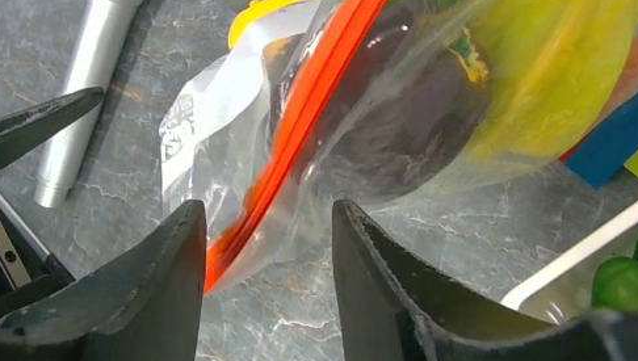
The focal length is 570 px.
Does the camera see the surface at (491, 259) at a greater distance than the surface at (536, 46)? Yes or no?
Yes
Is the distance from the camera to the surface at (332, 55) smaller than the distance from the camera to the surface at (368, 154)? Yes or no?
Yes
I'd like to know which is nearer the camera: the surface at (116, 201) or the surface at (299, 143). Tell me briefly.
The surface at (299, 143) is the nearer one.
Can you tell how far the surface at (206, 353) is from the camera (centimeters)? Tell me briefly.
Close to 41.1 centimeters.
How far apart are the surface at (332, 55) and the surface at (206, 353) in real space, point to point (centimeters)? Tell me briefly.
Just about 33.9 centimeters.
